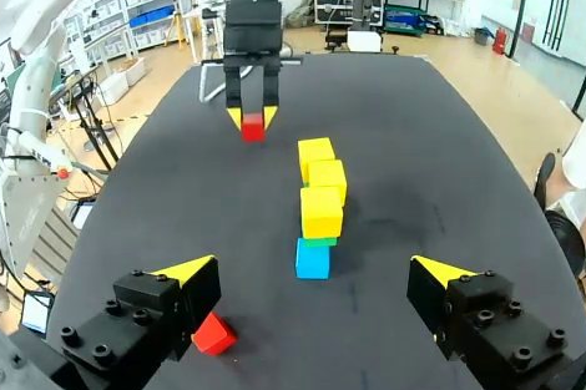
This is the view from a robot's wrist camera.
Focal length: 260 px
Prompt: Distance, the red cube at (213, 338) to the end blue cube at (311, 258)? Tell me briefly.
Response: My estimate is 11.4 cm.

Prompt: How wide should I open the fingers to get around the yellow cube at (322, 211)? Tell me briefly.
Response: It measures about 3.0 cm.

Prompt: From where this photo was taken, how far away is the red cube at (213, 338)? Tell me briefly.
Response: 16.7 cm or so.

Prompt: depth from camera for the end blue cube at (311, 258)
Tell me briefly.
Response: Approximately 22.9 cm.

